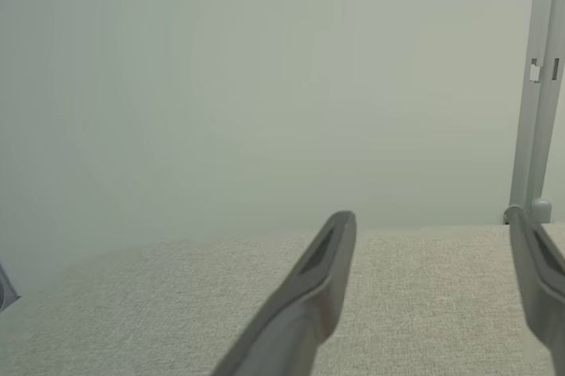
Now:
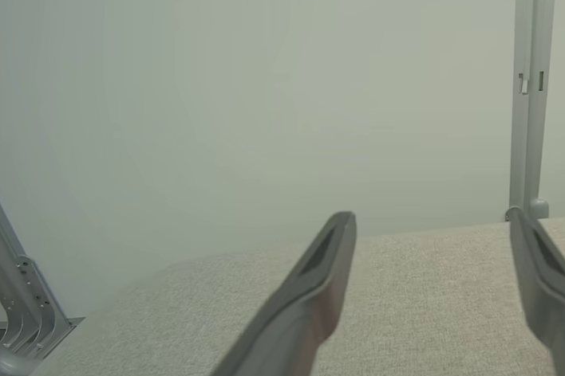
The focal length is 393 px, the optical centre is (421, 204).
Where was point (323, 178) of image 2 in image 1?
[306, 160]
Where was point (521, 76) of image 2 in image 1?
[534, 61]
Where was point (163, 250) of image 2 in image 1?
[124, 228]
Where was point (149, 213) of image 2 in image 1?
[109, 187]
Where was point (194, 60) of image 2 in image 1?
[164, 16]
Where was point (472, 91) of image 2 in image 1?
[478, 74]
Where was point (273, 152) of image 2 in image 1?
[251, 127]
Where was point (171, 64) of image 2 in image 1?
[139, 19]
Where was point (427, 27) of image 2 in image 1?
out of view
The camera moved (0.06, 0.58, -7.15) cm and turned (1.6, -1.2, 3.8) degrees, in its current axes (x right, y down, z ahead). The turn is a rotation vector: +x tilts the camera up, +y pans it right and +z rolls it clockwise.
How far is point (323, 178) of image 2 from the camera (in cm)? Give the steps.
In image 1: (306, 160)
Lens distortion: small
Corrected for the turn = (306, 160) rotated by (-1.6, 1.2, -3.8) degrees = (313, 179)
Parallax in x = 313 - 323 = -10 px
Pixels from centre = 313 - 421 = -108 px
Depth = (focal length × move right - pixels from centre × move ahead) / parallax = (393 × 0.06 - (-108) × (-7.15)) / (-10) = (23.58 - 772.2) / (-10) = -748.62 / (-10) = 74.9 cm
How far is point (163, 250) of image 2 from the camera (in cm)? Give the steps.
In image 1: (124, 228)
Lens distortion: too large to triangulate
Estimated depth ≈ 77.0 cm
